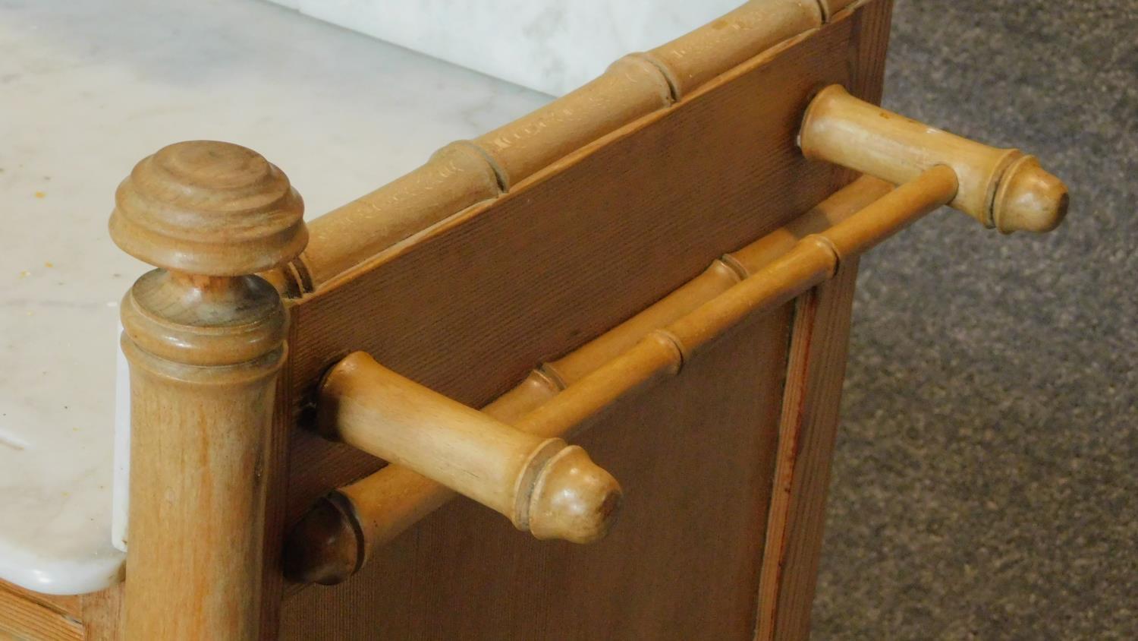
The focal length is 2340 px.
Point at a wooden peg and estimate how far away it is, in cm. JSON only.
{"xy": [469, 452], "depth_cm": 85.2}
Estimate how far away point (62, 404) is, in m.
0.978
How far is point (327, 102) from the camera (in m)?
1.303
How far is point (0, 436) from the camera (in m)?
0.957
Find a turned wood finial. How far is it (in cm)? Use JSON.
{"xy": [924, 148], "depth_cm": 112.6}
